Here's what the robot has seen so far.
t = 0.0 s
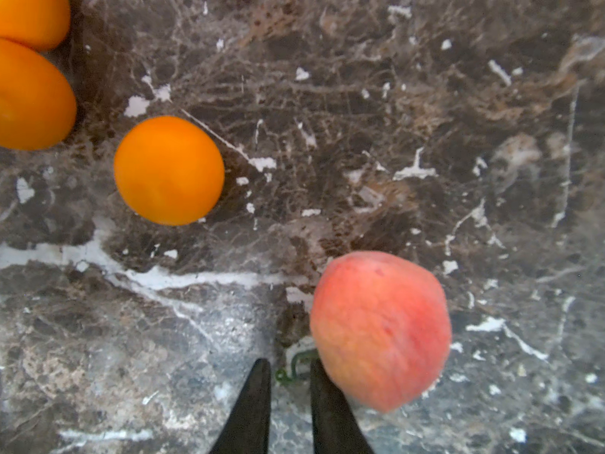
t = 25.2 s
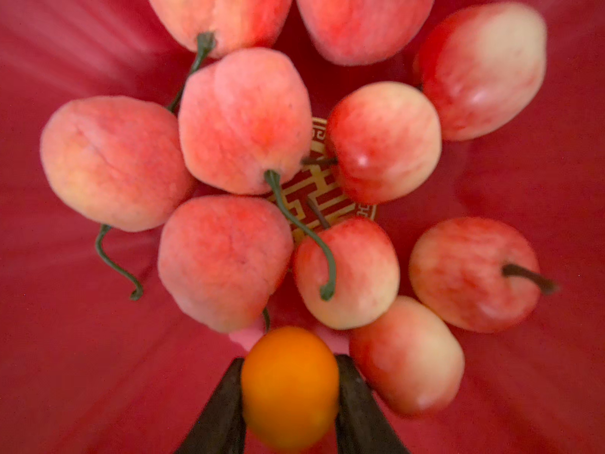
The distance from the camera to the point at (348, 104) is seven centimetres.
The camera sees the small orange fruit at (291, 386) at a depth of seven centimetres.
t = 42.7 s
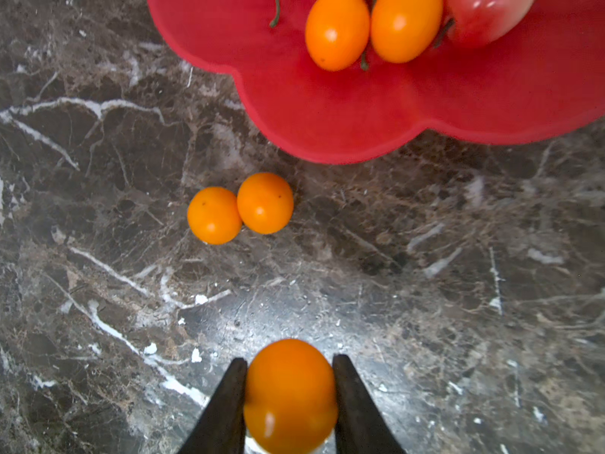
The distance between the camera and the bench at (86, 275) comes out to twenty centimetres.
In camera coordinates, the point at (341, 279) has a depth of sixteen centimetres.
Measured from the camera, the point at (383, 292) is sixteen centimetres away.
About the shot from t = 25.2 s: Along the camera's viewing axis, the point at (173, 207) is eight centimetres out.
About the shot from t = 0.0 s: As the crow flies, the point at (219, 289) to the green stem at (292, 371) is four centimetres.
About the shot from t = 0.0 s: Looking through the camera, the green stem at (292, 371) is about eleven centimetres away.
